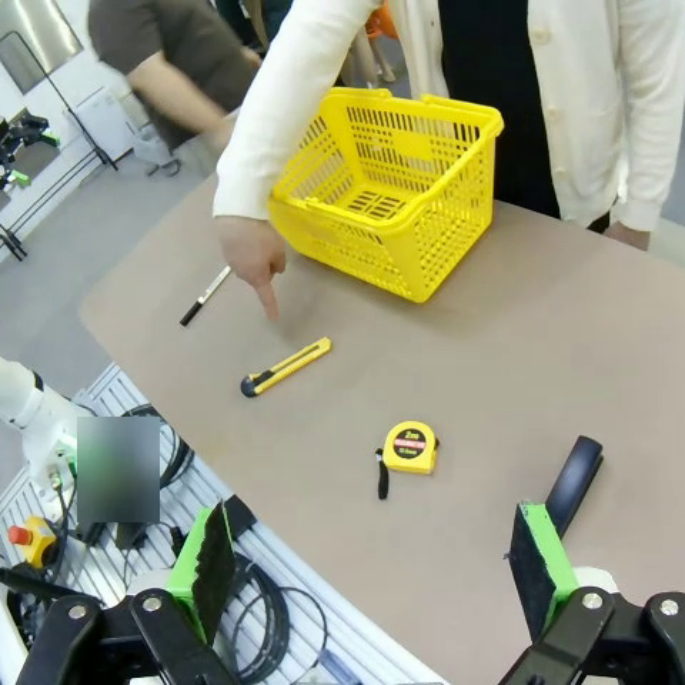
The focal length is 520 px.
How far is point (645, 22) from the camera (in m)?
0.467
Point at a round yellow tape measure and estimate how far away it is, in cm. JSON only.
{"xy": [411, 443], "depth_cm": 58.3}
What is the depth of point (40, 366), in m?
2.477
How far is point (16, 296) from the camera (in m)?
3.062
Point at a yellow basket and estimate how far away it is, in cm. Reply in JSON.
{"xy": [383, 196], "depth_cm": 87.7}
